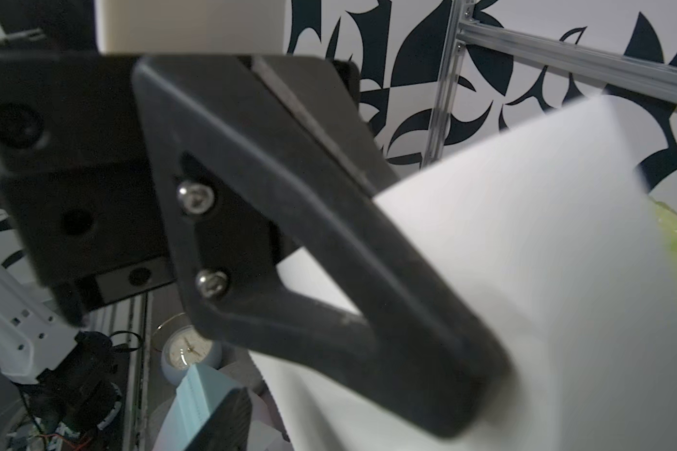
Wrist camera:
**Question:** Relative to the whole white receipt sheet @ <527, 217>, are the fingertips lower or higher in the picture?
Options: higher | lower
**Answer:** lower

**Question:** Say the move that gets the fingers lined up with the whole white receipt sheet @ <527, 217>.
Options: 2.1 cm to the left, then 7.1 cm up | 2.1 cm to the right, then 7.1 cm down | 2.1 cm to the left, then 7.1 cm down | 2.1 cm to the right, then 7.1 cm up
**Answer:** 2.1 cm to the right, then 7.1 cm up

